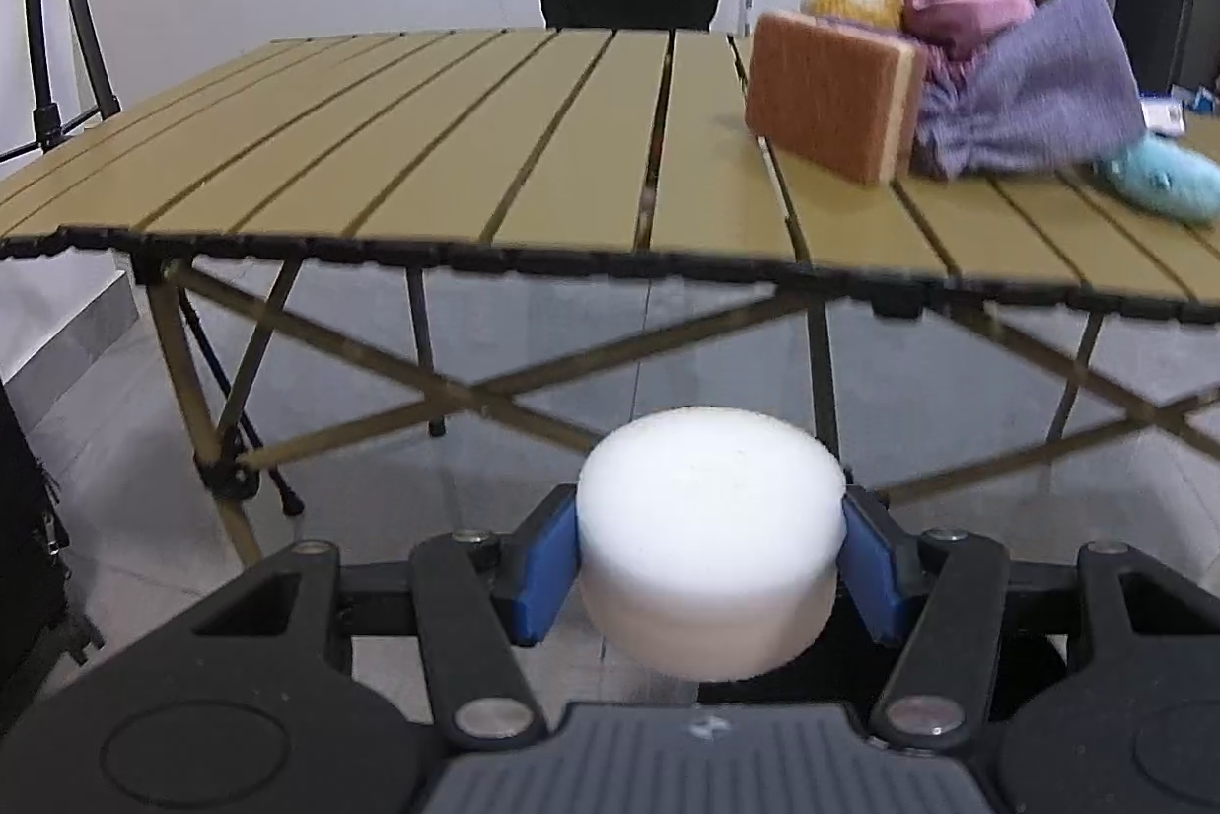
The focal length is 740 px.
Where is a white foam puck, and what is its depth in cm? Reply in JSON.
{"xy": [713, 525], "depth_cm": 12.8}
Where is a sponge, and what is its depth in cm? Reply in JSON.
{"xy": [833, 93], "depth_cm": 35.4}
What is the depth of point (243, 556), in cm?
43.2
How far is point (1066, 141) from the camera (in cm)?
36.4
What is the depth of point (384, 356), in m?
0.353
